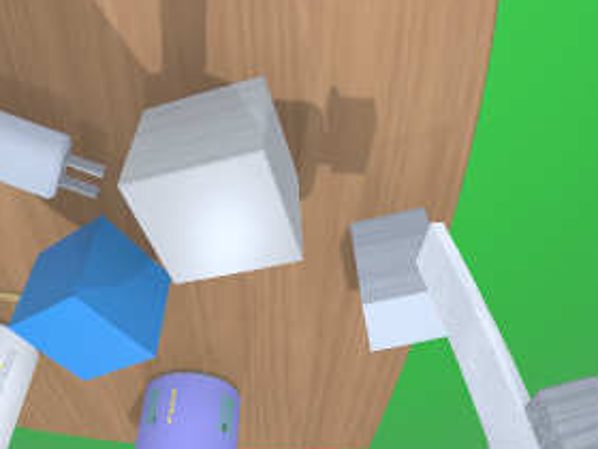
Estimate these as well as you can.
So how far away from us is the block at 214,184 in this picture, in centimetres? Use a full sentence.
The block at 214,184 is at a depth of 17.1 cm.
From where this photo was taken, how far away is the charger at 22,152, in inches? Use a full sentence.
In camera coordinates, the charger at 22,152 has a depth of 7.6 in.
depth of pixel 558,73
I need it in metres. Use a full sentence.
Pixel 558,73 lies at roughly 1.089 m from the camera.
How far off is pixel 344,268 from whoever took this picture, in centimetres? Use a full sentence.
The z-distance from the camera to pixel 344,268 is 27.7 cm.
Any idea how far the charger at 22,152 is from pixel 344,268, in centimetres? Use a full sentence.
From the charger at 22,152 to pixel 344,268 it is 16.7 cm.
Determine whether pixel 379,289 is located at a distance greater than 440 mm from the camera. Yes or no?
no
